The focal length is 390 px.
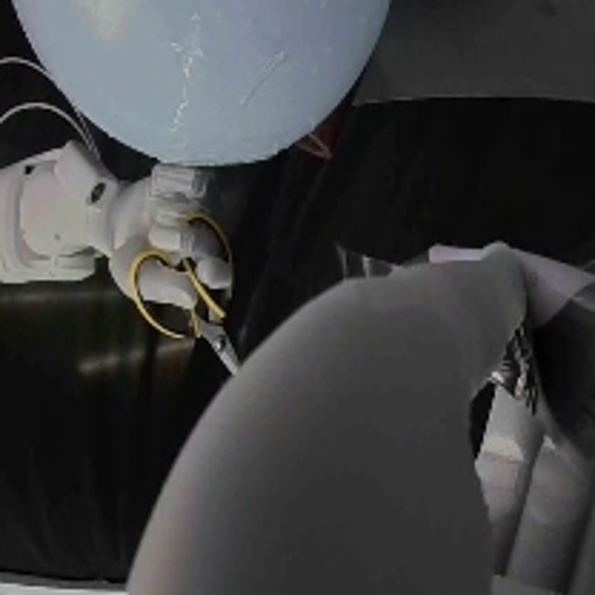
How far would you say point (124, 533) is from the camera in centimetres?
125.3

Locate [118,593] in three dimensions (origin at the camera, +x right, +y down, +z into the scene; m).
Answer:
(-0.730, 0.825, 1.244)

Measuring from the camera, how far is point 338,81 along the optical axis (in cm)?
18.3

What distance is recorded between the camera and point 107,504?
3.968 feet

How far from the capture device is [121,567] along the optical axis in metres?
1.257

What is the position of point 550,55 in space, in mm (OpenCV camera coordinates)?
(178, -159, 238)

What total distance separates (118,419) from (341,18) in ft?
4.126

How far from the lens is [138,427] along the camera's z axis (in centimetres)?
123.3

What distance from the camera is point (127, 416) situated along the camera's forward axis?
1.208 metres

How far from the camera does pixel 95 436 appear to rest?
45.68 inches

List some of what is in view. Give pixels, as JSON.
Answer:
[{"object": "yellow-handled scissors", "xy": [173, 284]}]

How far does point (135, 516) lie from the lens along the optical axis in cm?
126.6
